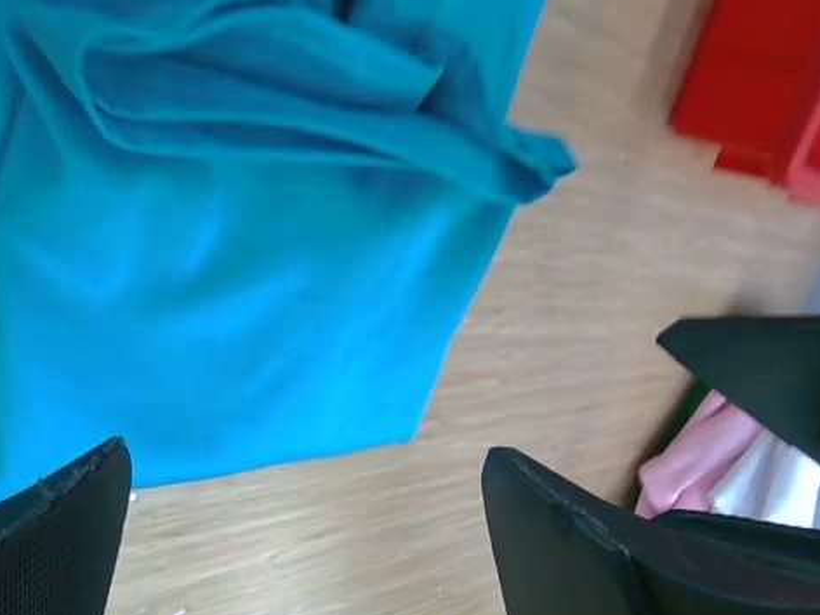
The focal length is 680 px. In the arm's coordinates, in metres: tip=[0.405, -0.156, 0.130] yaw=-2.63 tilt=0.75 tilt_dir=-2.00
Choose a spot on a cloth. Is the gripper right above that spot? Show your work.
Cloth: pixel (245, 174)
Where the gripper would land: (137, 319)
Offset right in the image: about 0.043 m
Offset up in the image: about 0.040 m
Image right, in the arm's axes = (cos(yaw), sin(yaw)) = (cos(-2.63), sin(-2.63)) = (-0.872, -0.490)
Image up, in the arm's axes = (-sin(yaw), cos(yaw)) = (0.490, -0.872)
Move = offset right * image right + offset up * image up = 0.043 * (-0.872, -0.490) + 0.040 * (0.490, -0.872) = (-0.018, -0.056) m
Target = tip + move = (0.405, -0.156) + (-0.018, -0.056) = (0.387, -0.212) m
Distance to move = sqrt((-0.018)^2 + (-0.056)^2) = 0.059 m
Lined up (within 0.02 m)? 0.059 >= 0.02, so no
